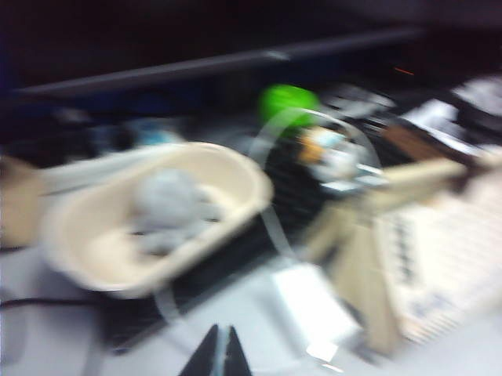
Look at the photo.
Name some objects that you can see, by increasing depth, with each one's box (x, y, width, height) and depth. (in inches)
grey plush toy: [133, 169, 88, 86], 12.1 in
beige plastic basket: [45, 143, 228, 155], 12.6 in
black monitor: [0, 0, 420, 96], 13.6 in

